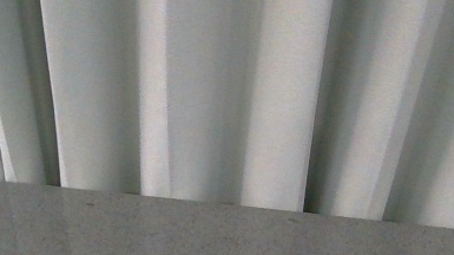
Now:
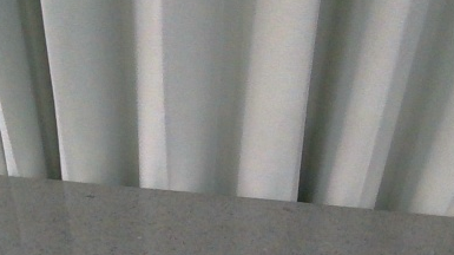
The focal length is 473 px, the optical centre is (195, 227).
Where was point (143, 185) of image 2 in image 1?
[144, 193]
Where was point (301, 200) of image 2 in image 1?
[307, 209]
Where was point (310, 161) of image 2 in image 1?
[317, 169]
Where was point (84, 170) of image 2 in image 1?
[84, 177]
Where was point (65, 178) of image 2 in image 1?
[64, 185]
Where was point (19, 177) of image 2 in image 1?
[16, 183]
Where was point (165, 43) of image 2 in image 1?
[169, 47]
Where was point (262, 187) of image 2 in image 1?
[267, 195]
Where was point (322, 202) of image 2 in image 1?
[329, 212]
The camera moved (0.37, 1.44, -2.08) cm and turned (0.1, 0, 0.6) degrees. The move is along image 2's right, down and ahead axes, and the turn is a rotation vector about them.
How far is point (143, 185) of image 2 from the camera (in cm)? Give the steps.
Match in image 1: (144, 193)
Lens distortion: small
Without the rotation = (144, 193) rotated by (-0.1, 0, -0.6) degrees = (144, 194)
Disparity in y = 194 - 185 = 9 px, too small to triangulate
Estimated depth: about 70.8 cm
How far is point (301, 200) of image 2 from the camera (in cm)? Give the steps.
Match in image 1: (307, 209)
Lens distortion: small
Without the rotation = (307, 209) rotated by (-0.1, 0, -0.6) degrees = (307, 209)
Disparity in y = 209 - 200 = 9 px, too small to triangulate
Estimated depth: about 71.5 cm
